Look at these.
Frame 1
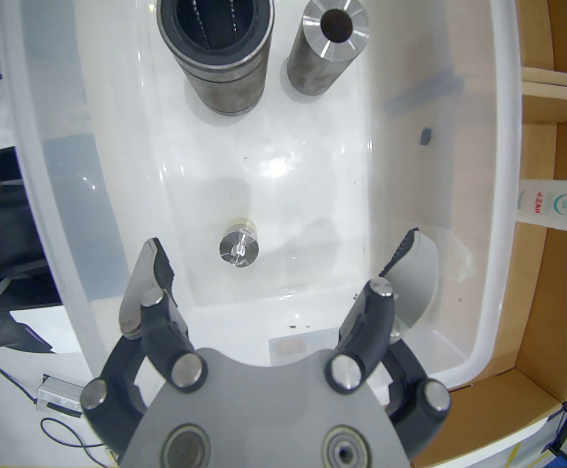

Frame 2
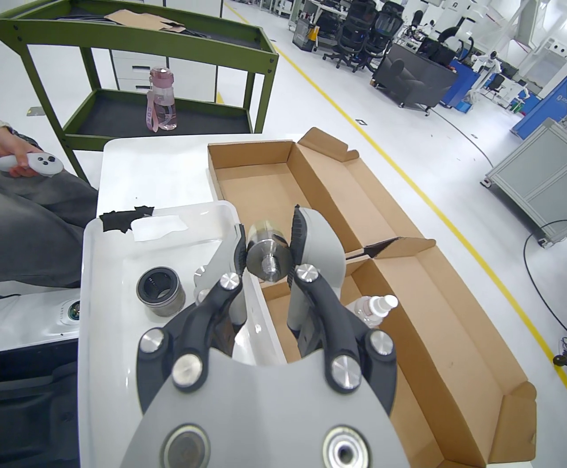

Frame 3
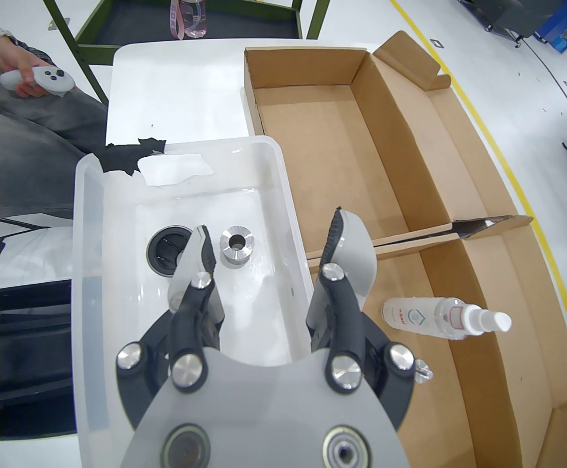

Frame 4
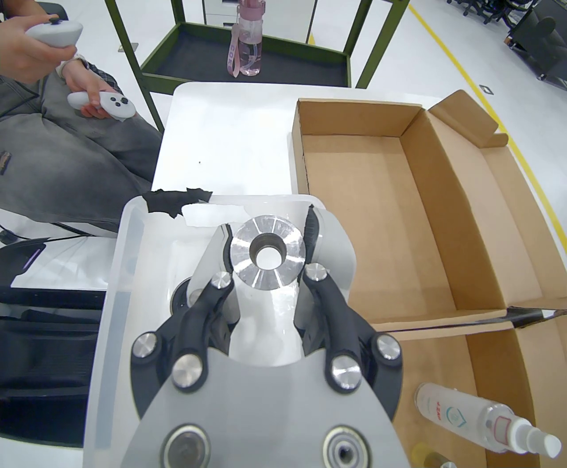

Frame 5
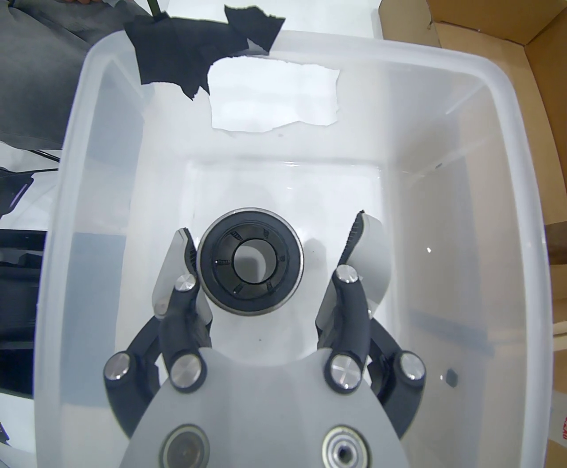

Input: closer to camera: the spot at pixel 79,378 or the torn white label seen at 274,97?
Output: The spot at pixel 79,378
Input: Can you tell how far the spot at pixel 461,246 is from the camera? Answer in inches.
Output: About 4.3 inches
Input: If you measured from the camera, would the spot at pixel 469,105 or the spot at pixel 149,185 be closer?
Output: The spot at pixel 469,105
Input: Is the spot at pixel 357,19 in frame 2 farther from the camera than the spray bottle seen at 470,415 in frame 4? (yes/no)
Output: Yes
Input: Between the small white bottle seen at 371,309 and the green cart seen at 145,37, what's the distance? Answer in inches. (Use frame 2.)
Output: About 30.0 inches
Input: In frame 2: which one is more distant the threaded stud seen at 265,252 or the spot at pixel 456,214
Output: The spot at pixel 456,214
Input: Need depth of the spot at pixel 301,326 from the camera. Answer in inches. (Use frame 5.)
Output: About 6.4 inches
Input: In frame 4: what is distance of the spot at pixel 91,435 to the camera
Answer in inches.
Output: About 5.3 inches
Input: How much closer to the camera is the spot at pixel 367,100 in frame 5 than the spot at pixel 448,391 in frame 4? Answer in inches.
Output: 3.2 inches
